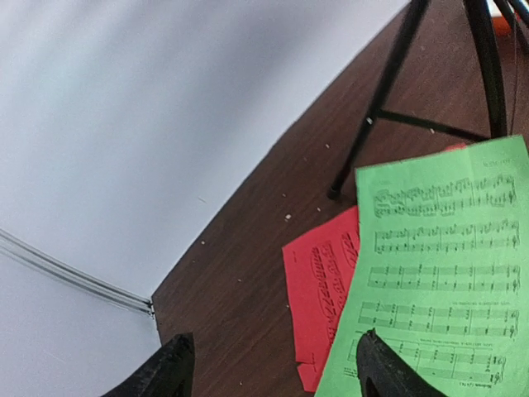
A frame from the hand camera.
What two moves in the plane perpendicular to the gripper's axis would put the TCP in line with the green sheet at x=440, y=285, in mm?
right: 165 / down: 84
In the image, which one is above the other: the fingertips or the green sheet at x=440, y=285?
the green sheet at x=440, y=285
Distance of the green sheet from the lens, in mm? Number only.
236
